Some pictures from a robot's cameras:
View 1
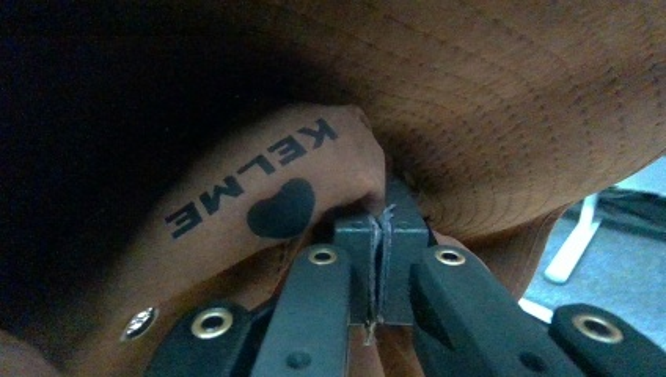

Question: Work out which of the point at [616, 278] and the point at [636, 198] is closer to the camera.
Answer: the point at [616, 278]

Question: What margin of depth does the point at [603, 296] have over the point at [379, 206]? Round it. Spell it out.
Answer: one hundred fourteen centimetres

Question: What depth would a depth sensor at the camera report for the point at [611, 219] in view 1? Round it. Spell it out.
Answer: one hundred fifty-seven centimetres

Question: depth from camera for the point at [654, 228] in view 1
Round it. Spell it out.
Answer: one hundred forty-seven centimetres

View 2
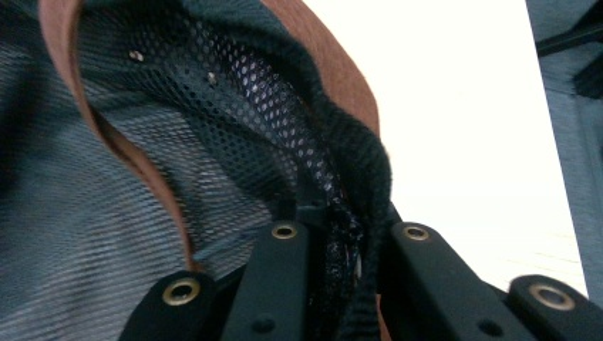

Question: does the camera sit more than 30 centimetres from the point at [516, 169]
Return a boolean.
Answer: false

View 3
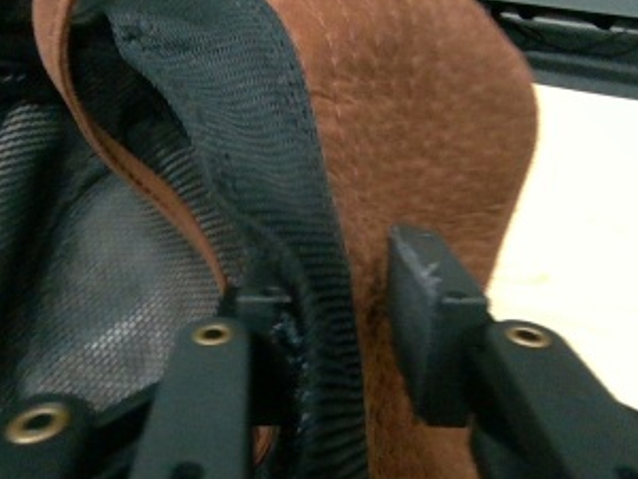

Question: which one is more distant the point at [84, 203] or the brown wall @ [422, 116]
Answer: the point at [84, 203]

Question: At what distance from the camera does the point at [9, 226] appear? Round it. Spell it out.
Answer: eighteen centimetres

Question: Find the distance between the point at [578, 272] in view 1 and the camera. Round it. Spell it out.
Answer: one hundred thirty-five centimetres

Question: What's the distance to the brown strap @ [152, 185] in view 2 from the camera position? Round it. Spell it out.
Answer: fifteen centimetres

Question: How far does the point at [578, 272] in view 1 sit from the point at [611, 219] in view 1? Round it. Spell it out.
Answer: forty-three centimetres

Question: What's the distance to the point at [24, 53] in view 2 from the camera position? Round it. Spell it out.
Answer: eighteen centimetres

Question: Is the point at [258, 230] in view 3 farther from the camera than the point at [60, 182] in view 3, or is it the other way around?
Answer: the point at [60, 182] in view 3

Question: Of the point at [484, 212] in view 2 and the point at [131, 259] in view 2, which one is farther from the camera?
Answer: the point at [484, 212] in view 2

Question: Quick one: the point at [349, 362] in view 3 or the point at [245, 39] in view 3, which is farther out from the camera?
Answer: the point at [245, 39] in view 3

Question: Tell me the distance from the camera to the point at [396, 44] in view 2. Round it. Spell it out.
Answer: twenty-three centimetres

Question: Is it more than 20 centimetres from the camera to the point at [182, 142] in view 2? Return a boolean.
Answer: false

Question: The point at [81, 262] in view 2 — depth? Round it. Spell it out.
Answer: thirteen centimetres

